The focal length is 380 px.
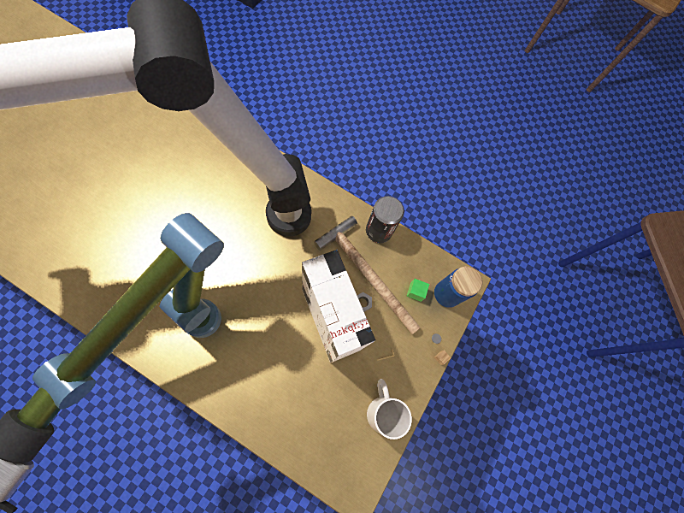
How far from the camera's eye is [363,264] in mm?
870

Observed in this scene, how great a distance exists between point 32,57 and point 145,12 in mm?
124

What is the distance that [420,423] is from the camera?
140.8 centimetres

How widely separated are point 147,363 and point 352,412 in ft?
1.417

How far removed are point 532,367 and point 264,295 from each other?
1.186 m

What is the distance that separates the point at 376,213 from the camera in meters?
0.807

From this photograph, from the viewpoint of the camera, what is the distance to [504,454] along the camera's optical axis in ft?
4.597

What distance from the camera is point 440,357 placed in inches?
32.40

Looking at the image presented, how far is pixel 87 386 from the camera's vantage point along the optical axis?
630mm

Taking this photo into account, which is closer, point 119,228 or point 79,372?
point 79,372

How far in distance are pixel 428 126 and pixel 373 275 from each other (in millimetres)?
1225

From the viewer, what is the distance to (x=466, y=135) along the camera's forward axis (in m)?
1.840

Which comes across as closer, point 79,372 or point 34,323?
point 79,372

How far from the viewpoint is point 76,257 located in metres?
0.840

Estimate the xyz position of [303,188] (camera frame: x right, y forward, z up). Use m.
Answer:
(-0.075, 0.738, 0.131)

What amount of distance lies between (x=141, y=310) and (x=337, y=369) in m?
0.411

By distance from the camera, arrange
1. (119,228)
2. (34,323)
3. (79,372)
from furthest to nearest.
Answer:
(34,323)
(119,228)
(79,372)

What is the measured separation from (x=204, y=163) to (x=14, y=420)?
2.024 feet

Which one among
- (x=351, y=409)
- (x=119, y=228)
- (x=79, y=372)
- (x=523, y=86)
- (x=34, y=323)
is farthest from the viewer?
(x=523, y=86)

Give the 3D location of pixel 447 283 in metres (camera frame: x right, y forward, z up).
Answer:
(0.220, 0.801, -0.056)

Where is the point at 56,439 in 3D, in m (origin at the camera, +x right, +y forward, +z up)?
(-0.957, 1.285, -0.613)

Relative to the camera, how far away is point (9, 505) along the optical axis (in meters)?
0.573
